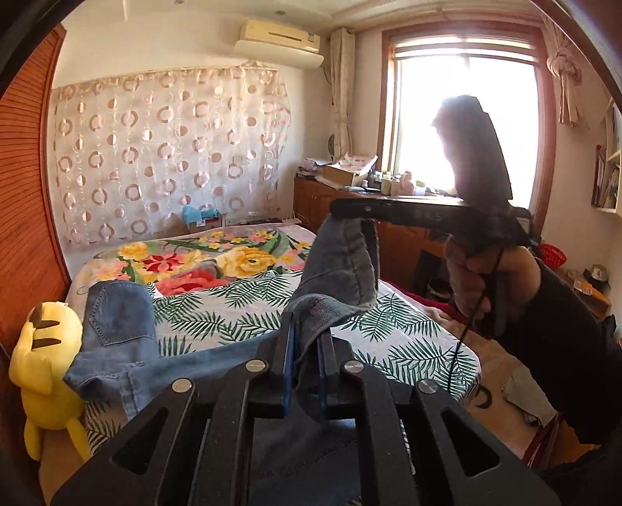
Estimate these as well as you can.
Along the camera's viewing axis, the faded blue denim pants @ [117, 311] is 0.3 meters out.
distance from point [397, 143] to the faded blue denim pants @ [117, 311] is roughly 2.2 meters
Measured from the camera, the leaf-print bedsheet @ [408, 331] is 0.4 meters away.
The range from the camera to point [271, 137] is 2.0 meters.
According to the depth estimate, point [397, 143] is 1.9 meters from the camera.
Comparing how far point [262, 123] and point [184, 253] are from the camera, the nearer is point [184, 253].
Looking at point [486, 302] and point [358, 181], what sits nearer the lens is point [486, 302].
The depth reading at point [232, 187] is 2.0 meters.
